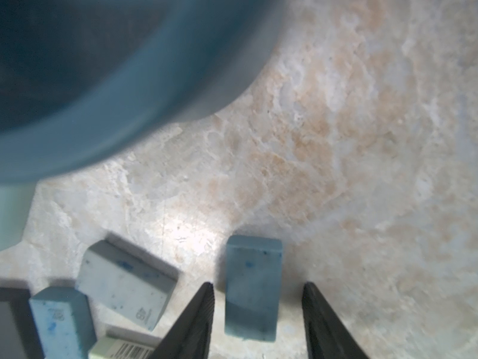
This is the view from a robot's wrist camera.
**The gripper needs to line up with the marble at [383, 153]; what side-to-side move does that take? Round it. Don't use digits.**
right five centimetres

**The gripper needs to line up with the grey eraser at [118, 281]; what side-to-side move does that take? Round it. Don't use digits.**
left seven centimetres

**The gripper needs to line up with the blue eraser at [60, 305]; what side-to-side move does that take? Round it. Don't use digits.**
left ten centimetres

**What up/down adjustment of the end effector, in its own frame, centers it on the marble at [383, 153]? Round it. Don't use digits.**
up six centimetres

